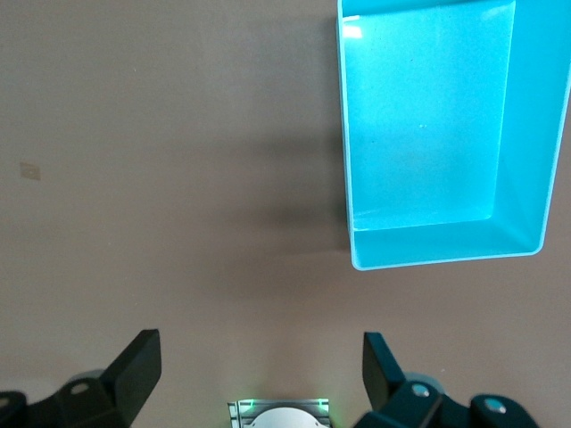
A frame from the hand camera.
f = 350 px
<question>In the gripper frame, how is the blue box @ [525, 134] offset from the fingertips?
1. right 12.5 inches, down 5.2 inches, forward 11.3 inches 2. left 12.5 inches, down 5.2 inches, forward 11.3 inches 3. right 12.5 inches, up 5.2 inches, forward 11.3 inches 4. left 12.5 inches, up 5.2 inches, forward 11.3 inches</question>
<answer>3</answer>
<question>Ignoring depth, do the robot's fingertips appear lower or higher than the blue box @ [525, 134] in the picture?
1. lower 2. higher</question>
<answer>1</answer>
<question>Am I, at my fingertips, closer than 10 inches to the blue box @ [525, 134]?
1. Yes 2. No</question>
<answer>2</answer>
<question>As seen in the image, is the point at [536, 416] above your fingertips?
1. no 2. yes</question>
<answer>1</answer>
